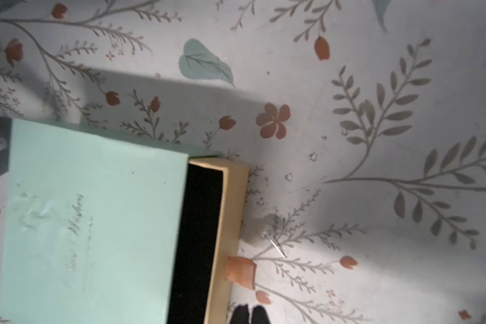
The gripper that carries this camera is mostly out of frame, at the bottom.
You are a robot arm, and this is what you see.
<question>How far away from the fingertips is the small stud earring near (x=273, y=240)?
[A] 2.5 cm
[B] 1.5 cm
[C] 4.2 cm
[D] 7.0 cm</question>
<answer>C</answer>
